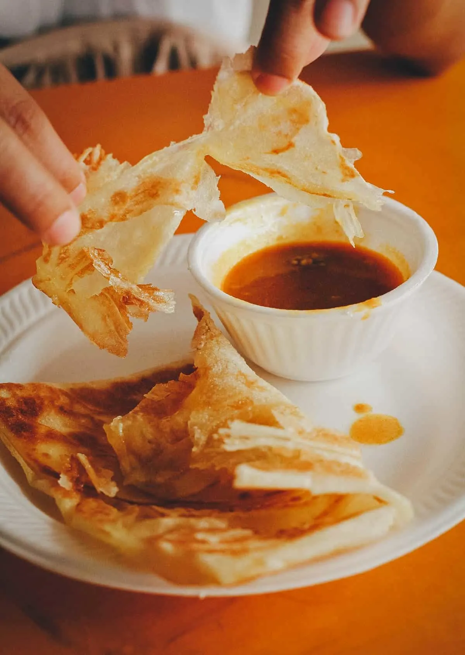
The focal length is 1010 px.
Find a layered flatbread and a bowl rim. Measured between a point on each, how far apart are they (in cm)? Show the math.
Layered flatbread: pixel (193, 183), depth ≈ 32.3 cm
Bowl rim: pixel (329, 312), depth ≈ 32.7 cm
Difference across the image ≈ 6.0 cm
Depth difference = 32.7 - 32.3 = 0.4 cm
Total distance = sqrt(difference across the image^2 + depth difference^2) = sqrt(6.0^2 + 0.4^2) = 6.0 cm
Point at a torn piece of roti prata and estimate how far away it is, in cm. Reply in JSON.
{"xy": [233, 436], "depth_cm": 28.9}
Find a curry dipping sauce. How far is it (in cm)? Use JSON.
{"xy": [311, 276], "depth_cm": 36.7}
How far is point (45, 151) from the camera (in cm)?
30.9
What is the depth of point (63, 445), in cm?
31.7
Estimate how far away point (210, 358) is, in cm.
32.7
